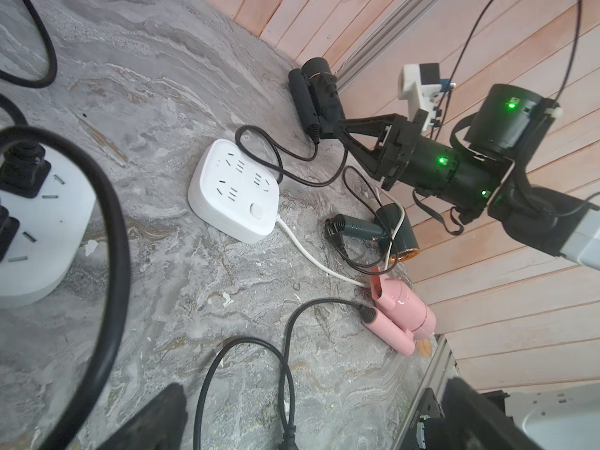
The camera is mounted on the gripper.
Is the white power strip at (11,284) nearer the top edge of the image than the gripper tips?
Yes.
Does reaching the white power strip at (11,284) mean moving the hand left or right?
Left.
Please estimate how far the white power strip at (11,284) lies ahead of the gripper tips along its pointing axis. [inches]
2.1 inches.
